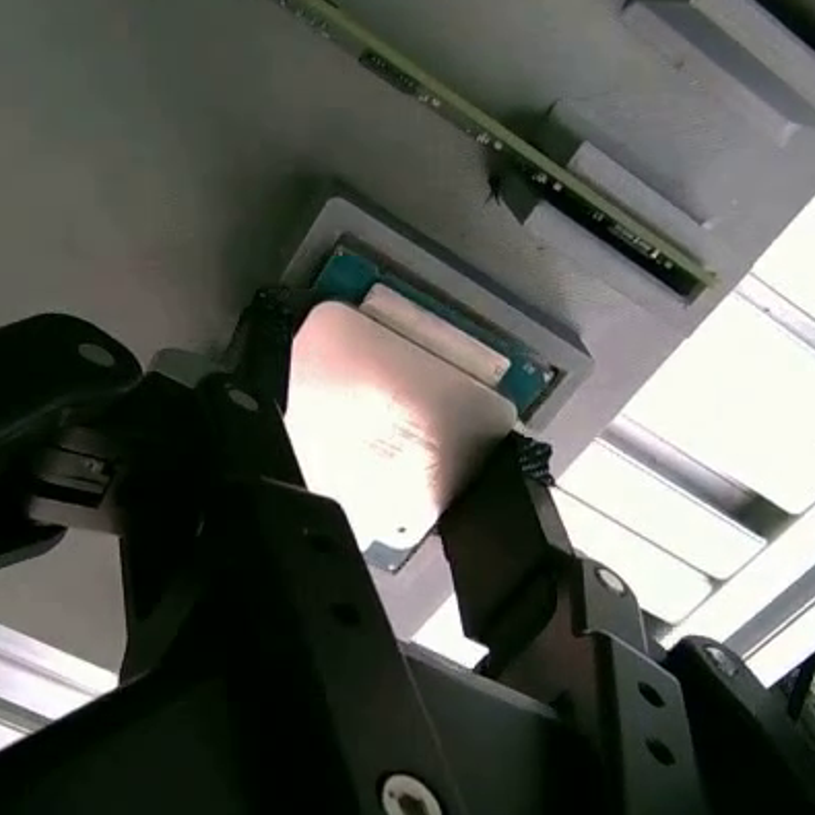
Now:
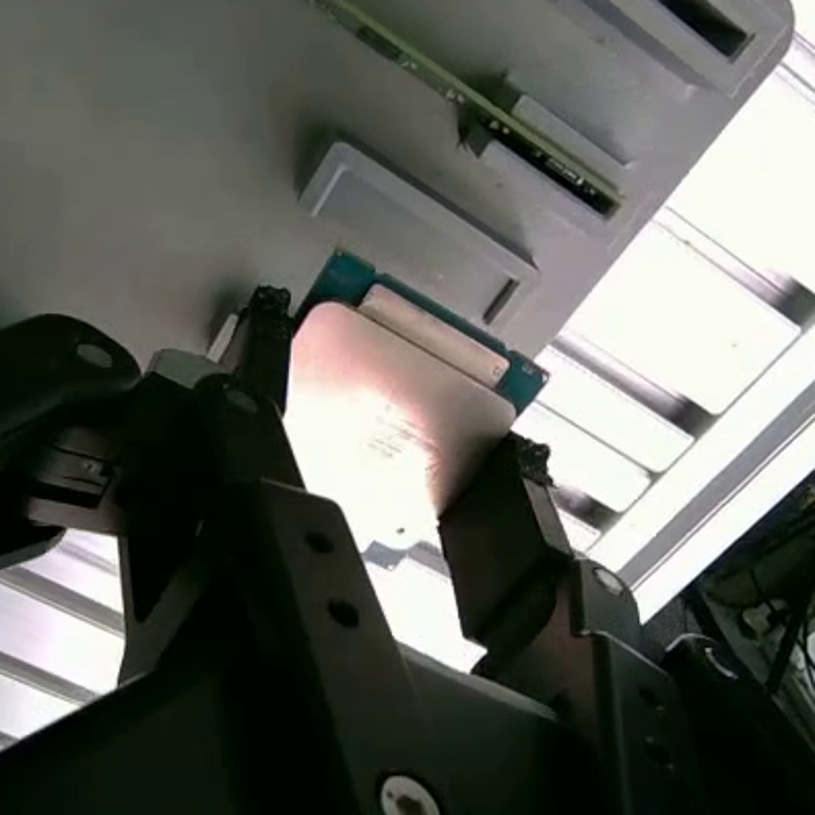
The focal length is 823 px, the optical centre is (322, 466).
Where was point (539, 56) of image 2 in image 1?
[596, 86]
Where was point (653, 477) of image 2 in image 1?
[714, 585]
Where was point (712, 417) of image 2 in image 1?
[790, 518]
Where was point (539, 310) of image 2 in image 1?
[586, 399]
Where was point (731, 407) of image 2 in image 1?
[813, 507]
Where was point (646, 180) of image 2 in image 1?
[730, 239]
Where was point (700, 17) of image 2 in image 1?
out of view
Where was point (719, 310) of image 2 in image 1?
[805, 395]
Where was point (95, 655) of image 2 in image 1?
hidden
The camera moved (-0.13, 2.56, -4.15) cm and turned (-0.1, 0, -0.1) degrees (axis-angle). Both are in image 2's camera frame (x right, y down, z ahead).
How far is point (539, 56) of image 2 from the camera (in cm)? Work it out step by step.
Same point in image 1: (596, 86)
Lens distortion: small
Without the rotation = (596, 86) rotated by (0.1, 0, 0.1) degrees = (597, 85)
Parallax in x = 597 - 539 = 58 px
Pixels from centre = 597 - 322 = 275 px
Depth = (focal length * move right - pixels from centre * move ahead) / parallax = (823 * (-0.13) - 275 * (-4.15)) / 58 = (-106.99 - (-1141.25)) / 58 = 1034.26 / 58 = 17.8 cm
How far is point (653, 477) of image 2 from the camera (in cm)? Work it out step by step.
Same point in image 1: (714, 585)
Lens distortion: small
Without the rotation = (714, 585) rotated by (0.1, 0, 0.1) degrees = (714, 584)
Parallax in y = 584 - 477 = 107 px
Pixels from centre = 584 - 466 = 118 px
Depth = (focal length * move down - pixels from centre * move ahead) / parallax = (823 * 2.56 - 118 * (-4.15)) / 107 = (2106.88 - (-489.7)) / 107 = 2596.58 / 107 = 24.3 cm
